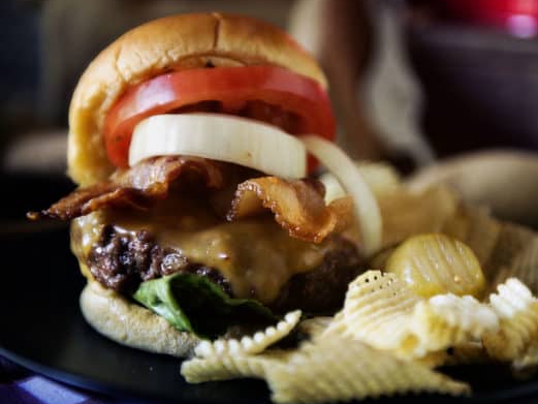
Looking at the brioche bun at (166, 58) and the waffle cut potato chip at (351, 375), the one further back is the brioche bun.
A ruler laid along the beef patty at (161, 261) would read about 10 cm.
